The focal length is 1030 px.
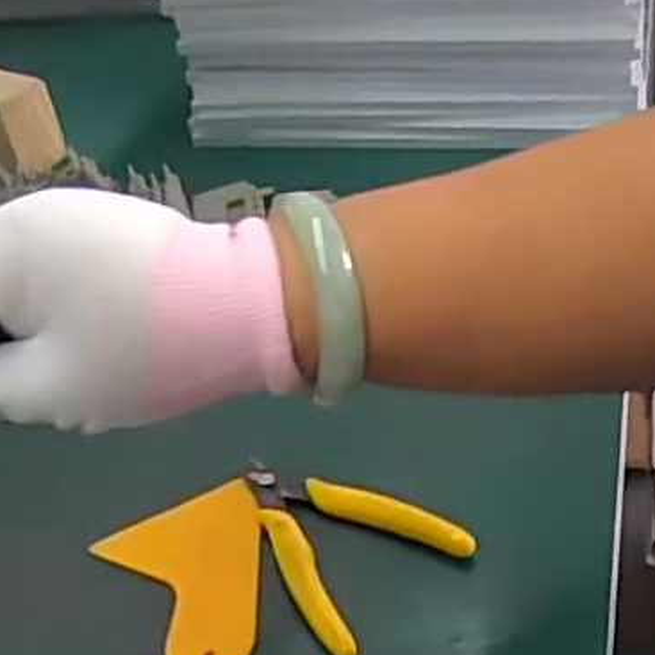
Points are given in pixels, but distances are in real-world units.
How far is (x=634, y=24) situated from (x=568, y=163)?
363mm

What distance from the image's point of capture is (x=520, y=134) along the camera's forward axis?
716 millimetres

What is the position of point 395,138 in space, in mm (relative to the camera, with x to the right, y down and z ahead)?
(50, -139, 747)

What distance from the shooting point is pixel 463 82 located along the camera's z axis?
710 millimetres

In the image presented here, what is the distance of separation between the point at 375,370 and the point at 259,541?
0.16 meters

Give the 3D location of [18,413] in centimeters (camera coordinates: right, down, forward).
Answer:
(-9.3, 2.5, 32.7)

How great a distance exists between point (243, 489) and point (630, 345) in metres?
0.22

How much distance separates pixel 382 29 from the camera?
69.7 centimetres

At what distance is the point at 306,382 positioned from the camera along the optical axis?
0.34 metres

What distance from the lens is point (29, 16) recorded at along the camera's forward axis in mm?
1025

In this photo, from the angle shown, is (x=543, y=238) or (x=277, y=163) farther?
(x=277, y=163)

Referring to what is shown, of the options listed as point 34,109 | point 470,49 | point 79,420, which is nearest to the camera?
point 79,420

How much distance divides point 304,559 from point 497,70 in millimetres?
381

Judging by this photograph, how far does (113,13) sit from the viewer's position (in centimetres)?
100.0

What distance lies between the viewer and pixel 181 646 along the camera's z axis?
1.484 ft

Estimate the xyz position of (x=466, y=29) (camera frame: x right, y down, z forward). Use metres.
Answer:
(0.095, -0.204, 0.686)

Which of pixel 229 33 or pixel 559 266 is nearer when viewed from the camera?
pixel 559 266

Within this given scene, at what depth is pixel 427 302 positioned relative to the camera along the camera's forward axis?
1.159 feet

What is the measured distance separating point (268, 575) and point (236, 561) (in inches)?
0.66

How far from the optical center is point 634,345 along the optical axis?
363mm

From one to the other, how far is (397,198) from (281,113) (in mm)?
424

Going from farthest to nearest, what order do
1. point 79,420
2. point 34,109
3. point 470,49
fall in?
1. point 34,109
2. point 470,49
3. point 79,420
